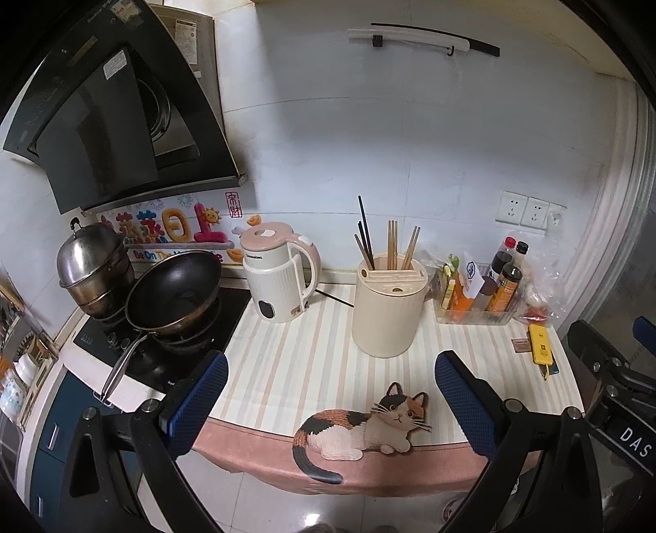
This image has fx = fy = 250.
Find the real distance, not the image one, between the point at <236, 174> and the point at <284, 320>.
38.8 cm
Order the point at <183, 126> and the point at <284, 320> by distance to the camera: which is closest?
the point at <183, 126>
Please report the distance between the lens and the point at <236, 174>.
50.4 cm
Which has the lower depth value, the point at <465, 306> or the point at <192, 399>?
the point at <192, 399>
